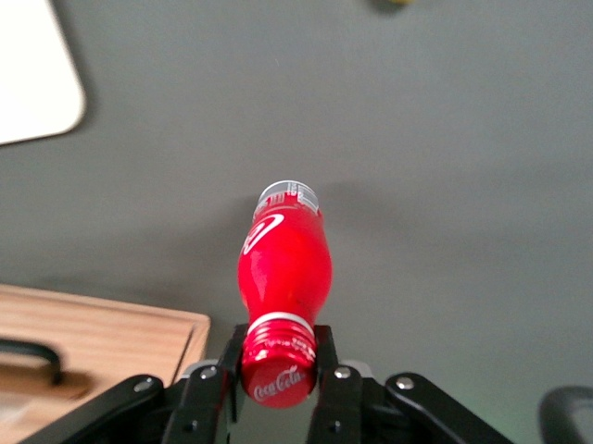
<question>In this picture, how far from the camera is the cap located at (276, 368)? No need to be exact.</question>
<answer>~0.12m.</answer>
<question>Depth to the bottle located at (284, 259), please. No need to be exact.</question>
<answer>~0.17m.</answer>
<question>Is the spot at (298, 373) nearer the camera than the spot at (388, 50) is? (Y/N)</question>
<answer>Y.</answer>
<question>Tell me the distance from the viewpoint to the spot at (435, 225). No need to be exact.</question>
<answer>~0.40m.</answer>
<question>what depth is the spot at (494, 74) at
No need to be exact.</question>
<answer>~0.36m.</answer>
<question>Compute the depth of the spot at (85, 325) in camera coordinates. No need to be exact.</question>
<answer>~0.34m.</answer>
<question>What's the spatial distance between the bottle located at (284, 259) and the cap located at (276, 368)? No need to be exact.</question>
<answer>~0.06m.</answer>
